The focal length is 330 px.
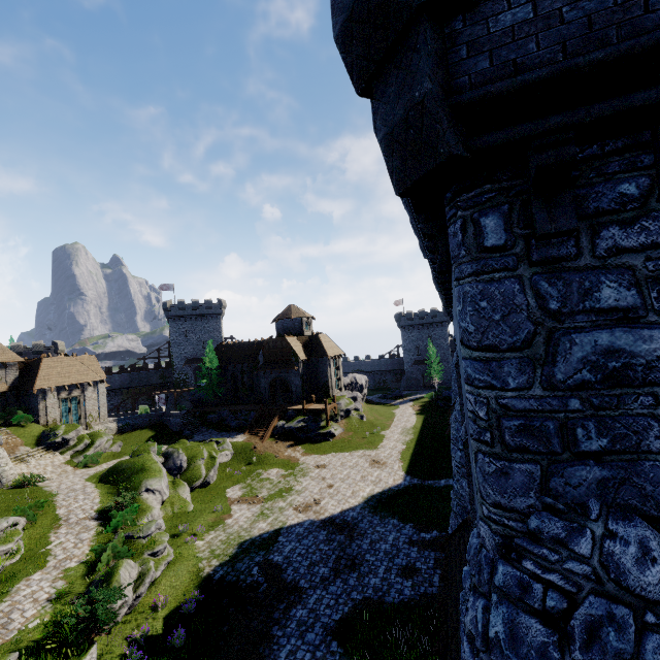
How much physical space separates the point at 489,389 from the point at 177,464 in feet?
105

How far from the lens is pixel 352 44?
3.75 m

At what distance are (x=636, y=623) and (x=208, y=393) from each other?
50.2 m

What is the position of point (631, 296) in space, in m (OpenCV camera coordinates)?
(2.78, -0.31, 3.04)

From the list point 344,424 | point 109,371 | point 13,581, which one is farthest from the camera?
point 109,371

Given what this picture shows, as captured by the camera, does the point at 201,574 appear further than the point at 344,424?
No

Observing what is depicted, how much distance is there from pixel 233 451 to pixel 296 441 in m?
6.90

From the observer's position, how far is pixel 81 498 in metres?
22.5

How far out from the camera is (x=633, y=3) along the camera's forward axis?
264 cm

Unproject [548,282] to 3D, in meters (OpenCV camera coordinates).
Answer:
(2.16, -0.47, 3.27)

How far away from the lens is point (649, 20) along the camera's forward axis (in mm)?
2611

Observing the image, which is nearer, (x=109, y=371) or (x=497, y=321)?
(x=497, y=321)

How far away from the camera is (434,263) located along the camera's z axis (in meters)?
6.50

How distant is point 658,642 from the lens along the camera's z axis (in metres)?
2.64

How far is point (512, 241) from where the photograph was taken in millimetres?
3377

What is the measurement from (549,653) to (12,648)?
1837 centimetres

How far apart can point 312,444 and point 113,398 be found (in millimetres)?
45162

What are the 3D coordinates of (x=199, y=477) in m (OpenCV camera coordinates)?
(-11.33, 12.85, 28.66)

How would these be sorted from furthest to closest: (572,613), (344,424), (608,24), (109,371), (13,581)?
1. (109,371)
2. (344,424)
3. (13,581)
4. (572,613)
5. (608,24)

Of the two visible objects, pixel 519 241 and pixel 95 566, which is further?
pixel 95 566

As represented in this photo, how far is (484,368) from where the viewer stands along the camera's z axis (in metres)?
3.54

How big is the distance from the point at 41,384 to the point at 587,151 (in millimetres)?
45442

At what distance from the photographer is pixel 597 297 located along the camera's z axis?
3127 millimetres
